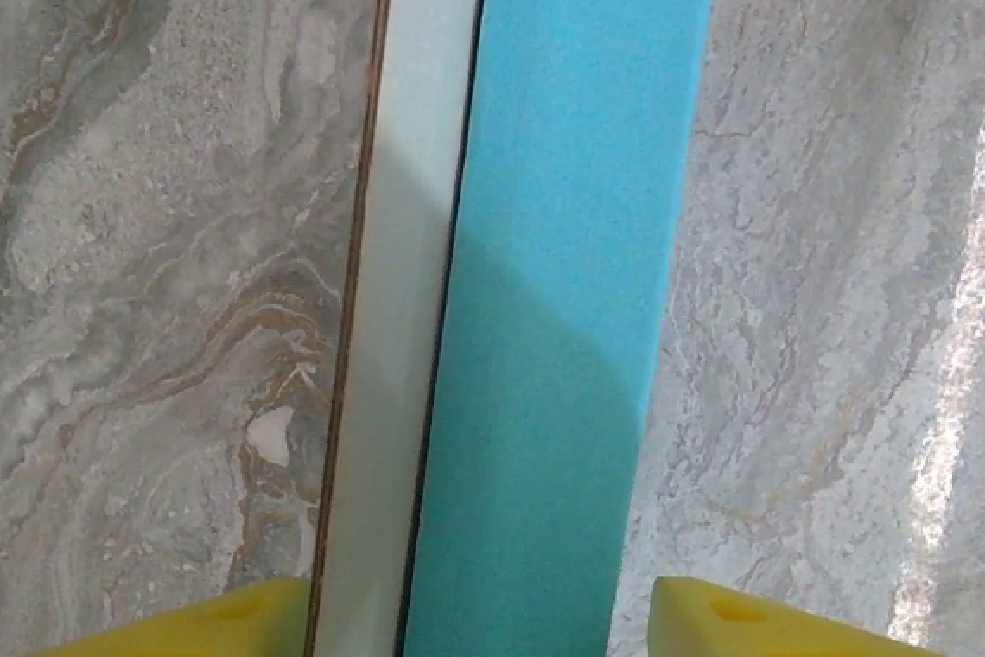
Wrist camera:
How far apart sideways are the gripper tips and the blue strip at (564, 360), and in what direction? right by 0.9 centimeters
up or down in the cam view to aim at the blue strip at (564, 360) up
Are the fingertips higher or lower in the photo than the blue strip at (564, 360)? lower
